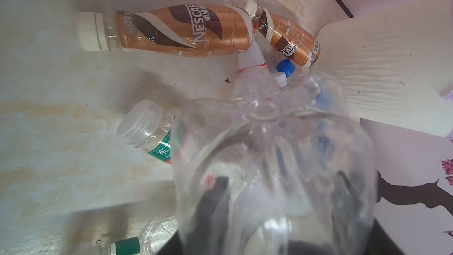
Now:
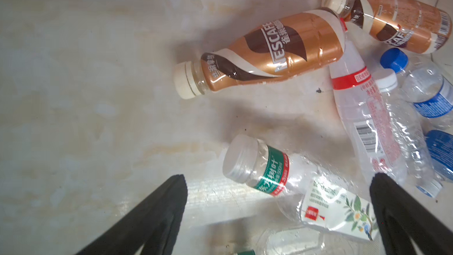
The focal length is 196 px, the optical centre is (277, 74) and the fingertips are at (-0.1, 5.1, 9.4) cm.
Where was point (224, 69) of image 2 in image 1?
[142, 28]
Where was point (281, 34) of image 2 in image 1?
[203, 13]
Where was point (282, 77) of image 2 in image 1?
[198, 51]
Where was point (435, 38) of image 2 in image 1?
[310, 54]
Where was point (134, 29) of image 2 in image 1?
out of view
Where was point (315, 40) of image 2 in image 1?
[231, 29]
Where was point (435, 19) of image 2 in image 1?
[311, 42]
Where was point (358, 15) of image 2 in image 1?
[264, 25]
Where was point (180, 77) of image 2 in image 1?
[86, 24]
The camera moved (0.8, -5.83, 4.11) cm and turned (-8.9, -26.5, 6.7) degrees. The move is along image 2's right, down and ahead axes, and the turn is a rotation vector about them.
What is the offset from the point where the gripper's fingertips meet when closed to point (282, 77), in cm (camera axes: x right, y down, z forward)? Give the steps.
Same point in image 1: (198, 51)
Lens distortion: small
Without the rotation = (198, 51) rotated by (8.9, 26.5, -6.7) degrees = (288, 26)
Shift in y = 26 - 77 = -51 px
Pixels from centre = 26 - 74 = -48 px
Depth = (focal length * move down - pixels from centre * move ahead) / shift = (196 * (-5.83) - (-48) * 4.11) / (-51) = (-1142.68 - (-197.28)) / (-51) = -945.4 / (-51) = 18.5 cm
Right of the camera = (x - centre x) * depth / focal length = (282 - 277) * 18.5 / 196 = 0.5 cm
Down from the camera = (y - centre y) * depth / focal length = (77 - 74) * 18.5 / 196 = 0.3 cm
From the fingertips = (right, down, depth) - fingertips = (0.5, 0.3, 18.5) - (-0.1, 5.1, 9.4) = (0.6, -4.8, 9.1) cm
Is that point where the fingertips would close? no
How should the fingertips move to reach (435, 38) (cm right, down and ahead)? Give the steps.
Same point in image 1: (310, 54)
Lens distortion: small
Without the rotation = (310, 54) rotated by (8.9, 26.5, -6.7) degrees = (417, 3)
Shift in y = 3 - 38 = -35 px
Pixels from centre = 3 - 74 = -71 px
Depth = (focal length * move down - pixels from centre * move ahead) / shift = (196 * (-5.83) - (-71) * 4.11) / (-35) = (-1142.68 - (-291.81)) / (-35) = -850.87 / (-35) = 24.3 cm
Right of the camera: about 19.6 cm
Down from the camera: about -4.2 cm
From the fingertips = (right, down, depth) - fingertips = (19.6, -4.2, 24.3) - (-0.1, 5.1, 9.4) = (19.7, -9.3, 14.9) cm
Is that point where the fingertips would close? no
